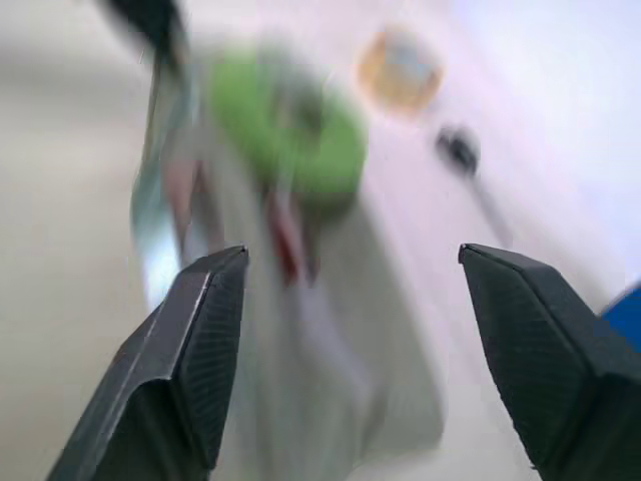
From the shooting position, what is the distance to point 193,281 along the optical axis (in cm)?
7.4

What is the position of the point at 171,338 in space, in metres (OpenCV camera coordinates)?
(-0.022, 0.015, 0.062)

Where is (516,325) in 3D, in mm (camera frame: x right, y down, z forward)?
(38, 16, 74)

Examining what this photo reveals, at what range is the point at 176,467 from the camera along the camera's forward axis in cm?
6.3

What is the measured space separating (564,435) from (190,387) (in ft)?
0.197

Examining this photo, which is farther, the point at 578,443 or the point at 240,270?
the point at 240,270

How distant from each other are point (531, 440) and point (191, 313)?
0.064 m

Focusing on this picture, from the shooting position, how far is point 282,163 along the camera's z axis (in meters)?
0.217

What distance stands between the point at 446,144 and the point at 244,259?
475 mm

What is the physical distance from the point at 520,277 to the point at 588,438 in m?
0.027

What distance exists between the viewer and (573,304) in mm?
67

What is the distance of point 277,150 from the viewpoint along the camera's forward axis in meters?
0.217

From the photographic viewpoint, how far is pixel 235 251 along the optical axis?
0.315ft

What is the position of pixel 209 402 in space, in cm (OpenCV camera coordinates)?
(-1.8, 2.8, 6.8)

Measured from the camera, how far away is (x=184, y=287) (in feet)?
0.237

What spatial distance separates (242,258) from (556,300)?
0.065m

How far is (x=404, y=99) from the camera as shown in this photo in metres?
0.487

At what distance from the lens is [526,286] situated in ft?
0.235
